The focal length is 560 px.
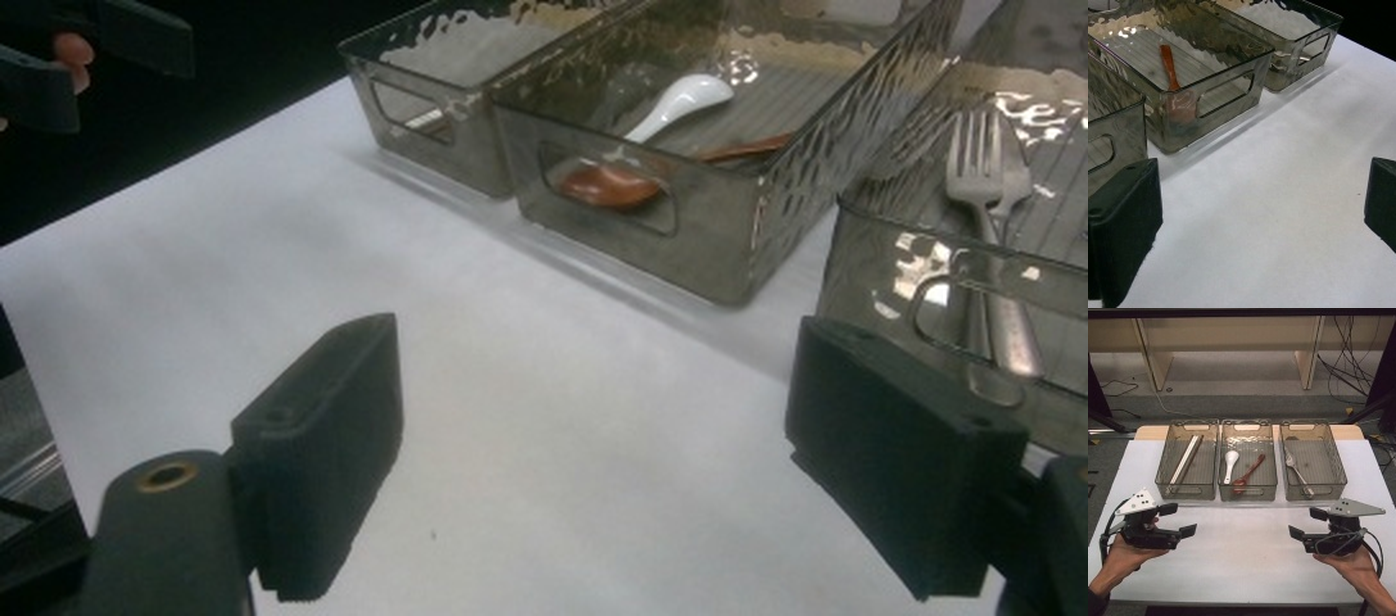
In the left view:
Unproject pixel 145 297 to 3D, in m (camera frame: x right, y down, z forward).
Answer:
(-0.256, -0.007, 0.357)

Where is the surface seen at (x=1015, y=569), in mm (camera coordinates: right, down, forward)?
(51, 28, 60)

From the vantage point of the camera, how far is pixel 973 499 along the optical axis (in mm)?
64

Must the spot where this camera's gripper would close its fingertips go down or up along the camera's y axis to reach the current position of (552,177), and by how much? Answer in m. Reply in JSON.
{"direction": "up", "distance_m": 0.076}

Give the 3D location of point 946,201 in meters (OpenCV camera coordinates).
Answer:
(0.211, -0.056, 0.290)

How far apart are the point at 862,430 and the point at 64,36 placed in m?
0.34

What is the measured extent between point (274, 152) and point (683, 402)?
40.1 centimetres

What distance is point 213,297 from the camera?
34.3cm

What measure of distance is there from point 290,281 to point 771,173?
0.28m

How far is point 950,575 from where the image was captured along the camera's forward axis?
0.219 ft

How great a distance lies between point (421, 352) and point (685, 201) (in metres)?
0.15

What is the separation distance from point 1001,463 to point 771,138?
31.6 cm

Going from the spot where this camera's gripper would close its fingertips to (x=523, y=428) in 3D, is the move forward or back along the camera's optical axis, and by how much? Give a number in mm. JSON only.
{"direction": "forward", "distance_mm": 127}

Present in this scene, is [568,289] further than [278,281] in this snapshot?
No

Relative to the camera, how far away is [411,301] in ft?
1.01

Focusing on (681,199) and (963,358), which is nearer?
(963,358)

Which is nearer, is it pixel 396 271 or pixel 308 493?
pixel 308 493

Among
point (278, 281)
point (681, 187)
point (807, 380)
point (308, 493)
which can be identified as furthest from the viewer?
point (278, 281)

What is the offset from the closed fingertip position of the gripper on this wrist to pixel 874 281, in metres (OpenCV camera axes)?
(0.110, -0.016, 0.086)

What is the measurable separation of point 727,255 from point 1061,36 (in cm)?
26.5

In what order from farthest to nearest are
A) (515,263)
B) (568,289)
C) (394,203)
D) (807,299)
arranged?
(394,203)
(515,263)
(568,289)
(807,299)

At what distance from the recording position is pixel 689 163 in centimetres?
22.2

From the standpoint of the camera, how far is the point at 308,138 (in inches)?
18.65

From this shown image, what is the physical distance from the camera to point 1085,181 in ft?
0.93

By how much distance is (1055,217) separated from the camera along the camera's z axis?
270 millimetres

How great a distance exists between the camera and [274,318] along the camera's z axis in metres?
0.32

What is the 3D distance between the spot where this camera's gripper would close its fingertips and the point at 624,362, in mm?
146
